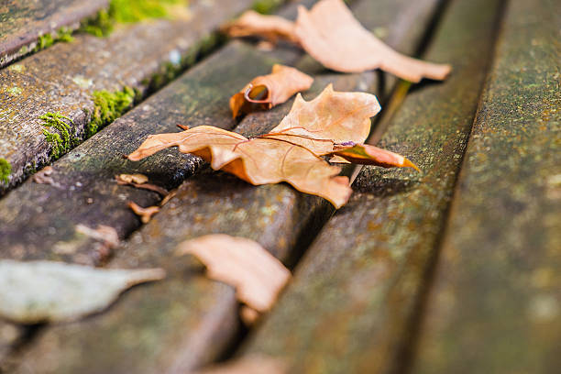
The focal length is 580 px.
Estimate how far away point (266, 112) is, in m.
0.28
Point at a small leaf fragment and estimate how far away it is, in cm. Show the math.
Location: (240, 267)
Edges: (189, 240), (280, 290)
Size in the image = sqrt((280 - 189)^2 + (290 - 240)^2) = 104 px
Actual size: about 3.4 cm
Depth = focal length * actual size / size in the image = 580 * 3.4 / 104 = 19.0 cm
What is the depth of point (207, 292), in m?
0.18
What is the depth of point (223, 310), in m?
0.18
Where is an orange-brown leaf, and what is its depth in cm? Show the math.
Location: (282, 145)
Edges: (128, 158), (367, 134)
Size in the image = sqrt((367 - 128)^2 + (158 - 134)^2) = 240 px
Actual size: about 9.7 cm
Depth = focal length * actual size / size in the image = 580 * 9.7 / 240 = 23.4 cm
